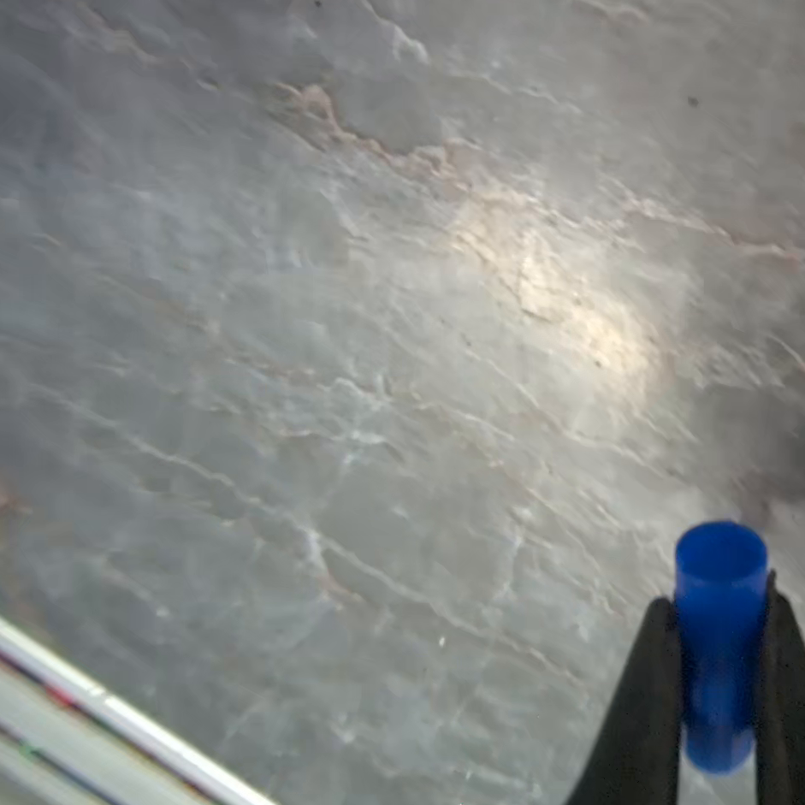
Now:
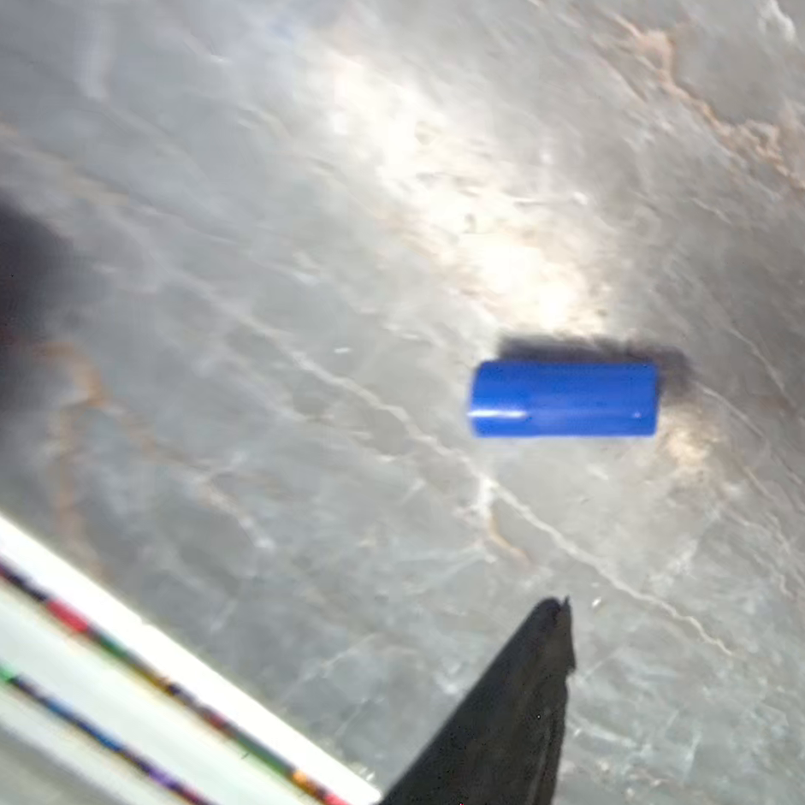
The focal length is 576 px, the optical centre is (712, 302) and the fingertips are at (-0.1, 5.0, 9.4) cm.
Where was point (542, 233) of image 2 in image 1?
[280, 293]
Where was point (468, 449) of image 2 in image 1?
[288, 505]
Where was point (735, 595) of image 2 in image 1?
[566, 622]
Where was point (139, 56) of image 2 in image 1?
out of view
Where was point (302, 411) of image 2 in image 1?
[153, 490]
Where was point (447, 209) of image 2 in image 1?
[203, 288]
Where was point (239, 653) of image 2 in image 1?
[175, 715]
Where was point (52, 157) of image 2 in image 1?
out of view
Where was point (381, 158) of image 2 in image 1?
[143, 255]
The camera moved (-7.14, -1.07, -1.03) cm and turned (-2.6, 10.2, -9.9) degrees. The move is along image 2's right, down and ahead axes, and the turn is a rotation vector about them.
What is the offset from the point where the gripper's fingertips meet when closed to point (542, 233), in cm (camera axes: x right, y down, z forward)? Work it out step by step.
Match in image 1: (280, 293)
Lens distortion: small
Without the rotation = (280, 293) rotated by (2.6, -10.2, 9.9) degrees = (103, 166)
Shift in x = 103 - 542 = -439 px
Pixels from centre = 103 - 712 = -609 px
Depth = (focal length * move right - pixels from centre * move ahead) / shift = (576 * (-7.14) - (-609) * (-1.03)) / (-439) = (-4112.64 - 627.27) / (-439) = -4739.91 / (-439) = 10.8 cm
Right of the camera = (x - centre x) * depth / focal length = (542 - 712) * 10.8 / 576 = -3.2 cm
Down from the camera = (y - centre y) * depth / focal length = (233 - 302) * 10.8 / 576 = -1.3 cm
Offset = (right, down, depth) - fingertips = (-3.2, -1.3, 10.8) - (-0.1, 5.0, 9.4) = (-3.1, -6.3, 1.4) cm
Between the fingers? no
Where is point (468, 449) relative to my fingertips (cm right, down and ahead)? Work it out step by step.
Match in image 1: (288, 505)
Lens distortion: small
Without the rotation = (288, 505) rotated by (2.6, -10.2, 9.9) degrees = (78, 412)
Shift in x = 78 - 468 = -390 px
Pixels from centre = 78 - 712 = -634 px
Depth = (focal length * move right - pixels from centre * move ahead) / shift = (576 * (-7.14) - (-634) * (-1.03)) / (-390) = (-4112.64 - 653.02) / (-390) = -4765.66 / (-390) = 12.2 cm
Right of the camera: about -5.2 cm
Down from the camera: about 2.9 cm
Offset = (right, down, depth) - fingertips = (-5.2, 2.9, 12.2) - (-0.1, 5.0, 9.4) = (-5.1, -2.1, 2.8) cm
Between the fingers? no
